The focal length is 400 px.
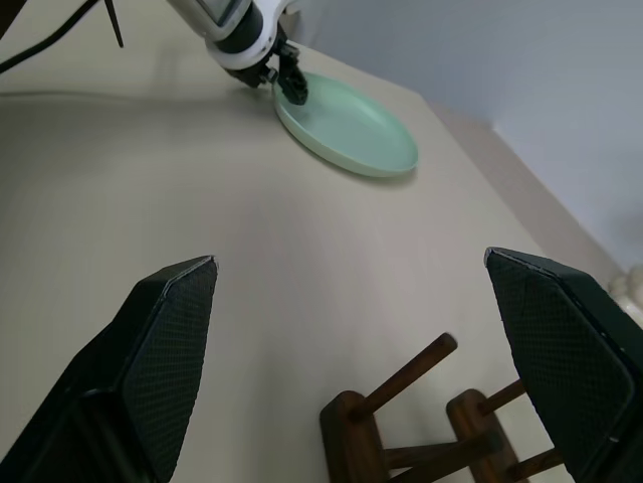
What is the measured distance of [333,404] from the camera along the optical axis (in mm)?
211

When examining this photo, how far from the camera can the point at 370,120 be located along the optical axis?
52.8 cm

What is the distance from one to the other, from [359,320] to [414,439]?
81 mm

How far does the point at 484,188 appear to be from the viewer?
0.564m

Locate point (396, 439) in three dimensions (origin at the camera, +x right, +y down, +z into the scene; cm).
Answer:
(4.7, 11.6, 23.1)

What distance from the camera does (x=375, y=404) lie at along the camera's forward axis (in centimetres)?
19.3

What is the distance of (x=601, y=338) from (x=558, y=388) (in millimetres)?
16

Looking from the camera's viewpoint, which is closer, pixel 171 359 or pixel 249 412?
pixel 171 359

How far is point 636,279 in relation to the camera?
18.79 inches

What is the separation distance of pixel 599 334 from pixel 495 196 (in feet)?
1.810

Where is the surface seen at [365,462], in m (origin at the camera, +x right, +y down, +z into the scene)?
(0.024, 0.109, 0.195)

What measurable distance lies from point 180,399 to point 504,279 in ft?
0.250

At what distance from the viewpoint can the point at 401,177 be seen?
0.464m

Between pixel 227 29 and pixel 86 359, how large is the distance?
0.323m

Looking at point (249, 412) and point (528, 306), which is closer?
point (528, 306)

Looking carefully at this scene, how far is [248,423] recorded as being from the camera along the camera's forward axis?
20.3 centimetres

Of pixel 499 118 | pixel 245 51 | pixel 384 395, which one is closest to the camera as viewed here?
pixel 384 395

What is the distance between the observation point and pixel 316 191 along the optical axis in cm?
36.7

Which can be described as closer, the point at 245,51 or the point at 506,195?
the point at 245,51

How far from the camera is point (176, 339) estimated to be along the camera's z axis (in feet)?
0.246

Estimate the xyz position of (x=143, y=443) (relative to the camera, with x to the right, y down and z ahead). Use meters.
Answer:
(-0.027, 0.032, 0.062)

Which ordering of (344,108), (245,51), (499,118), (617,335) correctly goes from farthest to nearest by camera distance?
1. (499,118)
2. (344,108)
3. (245,51)
4. (617,335)

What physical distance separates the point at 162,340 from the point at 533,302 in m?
0.072
